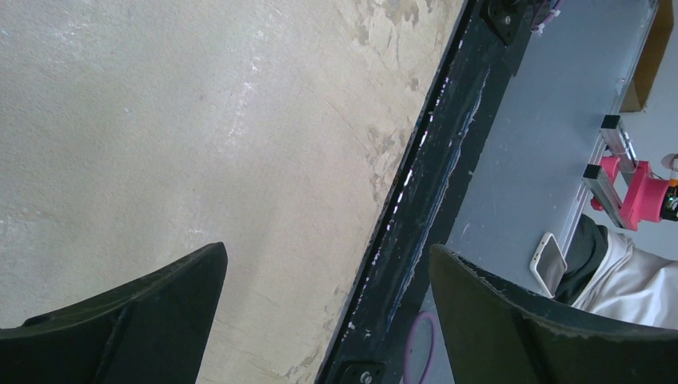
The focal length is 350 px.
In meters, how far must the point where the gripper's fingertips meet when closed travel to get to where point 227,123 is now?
0.139

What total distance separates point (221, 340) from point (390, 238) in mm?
191

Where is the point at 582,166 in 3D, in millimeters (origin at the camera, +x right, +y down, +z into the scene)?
(490, -55, 701)

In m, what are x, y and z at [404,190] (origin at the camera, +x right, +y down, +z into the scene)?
(0.065, -0.003, 0.371)

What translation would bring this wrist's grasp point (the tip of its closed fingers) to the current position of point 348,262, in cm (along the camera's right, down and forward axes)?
(1.3, 4.5, 19.9)

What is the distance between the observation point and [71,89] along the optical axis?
18.4 cm

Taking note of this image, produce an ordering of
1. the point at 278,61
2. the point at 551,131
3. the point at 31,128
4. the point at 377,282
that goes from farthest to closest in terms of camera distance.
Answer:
1. the point at 551,131
2. the point at 377,282
3. the point at 278,61
4. the point at 31,128

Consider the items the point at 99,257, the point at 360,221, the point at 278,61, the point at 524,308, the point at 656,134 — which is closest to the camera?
the point at 524,308

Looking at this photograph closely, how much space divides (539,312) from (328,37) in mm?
258

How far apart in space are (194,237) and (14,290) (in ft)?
0.315

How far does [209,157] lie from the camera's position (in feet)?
0.781

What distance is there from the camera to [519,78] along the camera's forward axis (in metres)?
0.466

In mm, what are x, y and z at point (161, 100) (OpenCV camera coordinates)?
(-113, -58, 212)

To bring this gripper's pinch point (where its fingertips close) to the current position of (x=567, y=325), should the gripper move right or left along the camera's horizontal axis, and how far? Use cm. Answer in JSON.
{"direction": "right", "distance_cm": 5.0}

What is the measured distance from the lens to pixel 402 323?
0.414m

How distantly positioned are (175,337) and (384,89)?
11.05 inches

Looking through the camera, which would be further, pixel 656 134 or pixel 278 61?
pixel 656 134

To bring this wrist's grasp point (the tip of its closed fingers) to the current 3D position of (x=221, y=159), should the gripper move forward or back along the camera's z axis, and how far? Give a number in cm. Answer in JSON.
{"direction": "forward", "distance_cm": 9.5}

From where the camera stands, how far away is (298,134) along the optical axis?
278 millimetres

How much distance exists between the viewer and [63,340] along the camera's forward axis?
0.202 ft

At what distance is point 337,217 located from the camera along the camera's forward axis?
324mm

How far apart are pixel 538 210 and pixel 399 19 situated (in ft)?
1.461

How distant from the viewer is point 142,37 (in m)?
0.199

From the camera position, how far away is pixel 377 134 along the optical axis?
13.14 inches

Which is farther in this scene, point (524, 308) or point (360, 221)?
point (360, 221)

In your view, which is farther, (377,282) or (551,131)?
(551,131)

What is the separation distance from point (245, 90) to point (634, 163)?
3.248ft
